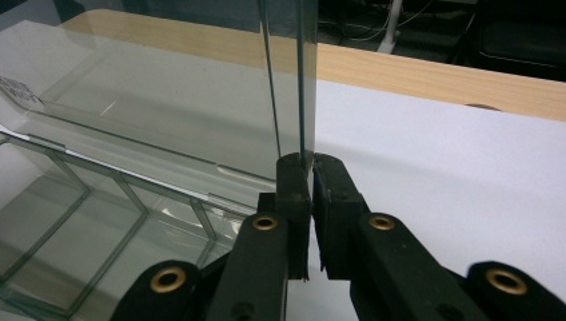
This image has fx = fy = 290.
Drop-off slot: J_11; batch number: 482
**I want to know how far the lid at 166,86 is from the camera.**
0.098 m, roughly.

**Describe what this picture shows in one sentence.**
A black two-fingered gripper is at the edge of a raised clear lid on a transparent compartmented box, which sits on a white table with a wood-coloured border.

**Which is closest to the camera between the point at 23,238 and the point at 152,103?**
That would be the point at 152,103.

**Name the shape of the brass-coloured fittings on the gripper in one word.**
Round

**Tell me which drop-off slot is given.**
The drop-off slot is J_11.

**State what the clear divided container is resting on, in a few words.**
A white tabletop

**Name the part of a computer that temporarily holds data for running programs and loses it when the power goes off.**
RAM (random-access memory)

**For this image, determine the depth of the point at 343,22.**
Looks like 1.601 m.

